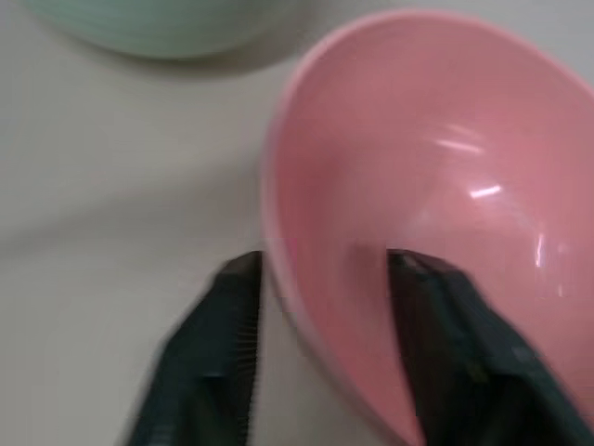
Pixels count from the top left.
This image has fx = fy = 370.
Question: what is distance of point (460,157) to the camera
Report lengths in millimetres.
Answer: 146 mm

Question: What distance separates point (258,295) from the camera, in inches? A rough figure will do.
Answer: 3 in

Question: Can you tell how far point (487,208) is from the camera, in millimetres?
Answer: 147 mm

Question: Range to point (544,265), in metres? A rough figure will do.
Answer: 0.14 m

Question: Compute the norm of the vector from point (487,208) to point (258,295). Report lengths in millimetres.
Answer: 110 mm

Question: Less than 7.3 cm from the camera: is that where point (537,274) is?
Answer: no

